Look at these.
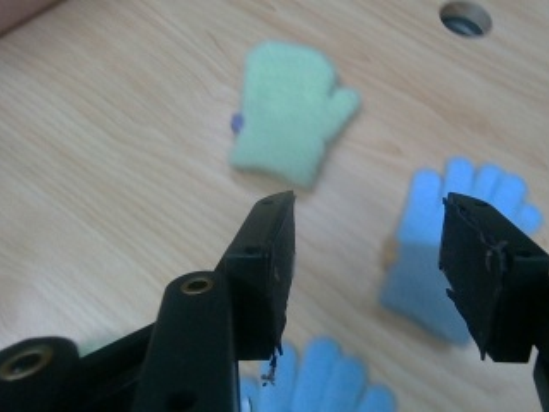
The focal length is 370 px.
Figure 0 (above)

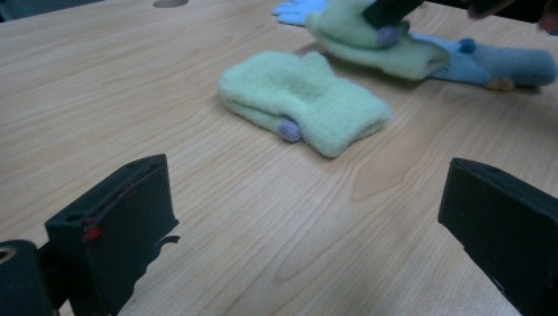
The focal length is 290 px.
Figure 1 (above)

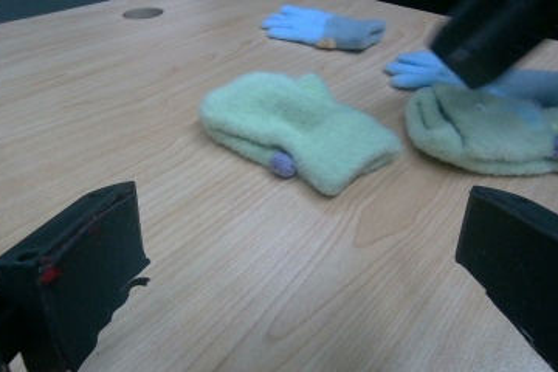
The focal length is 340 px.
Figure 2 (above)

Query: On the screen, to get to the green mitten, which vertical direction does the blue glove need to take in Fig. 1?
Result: Down.
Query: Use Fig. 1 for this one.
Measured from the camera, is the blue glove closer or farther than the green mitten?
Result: Farther.
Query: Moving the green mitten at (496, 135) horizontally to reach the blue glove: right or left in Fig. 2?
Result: Left.
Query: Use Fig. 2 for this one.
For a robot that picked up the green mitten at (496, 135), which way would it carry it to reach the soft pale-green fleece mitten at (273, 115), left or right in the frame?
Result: Left.
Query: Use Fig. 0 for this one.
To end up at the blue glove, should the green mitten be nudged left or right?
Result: Right.
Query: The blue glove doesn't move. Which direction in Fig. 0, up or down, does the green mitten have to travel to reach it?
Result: Down.
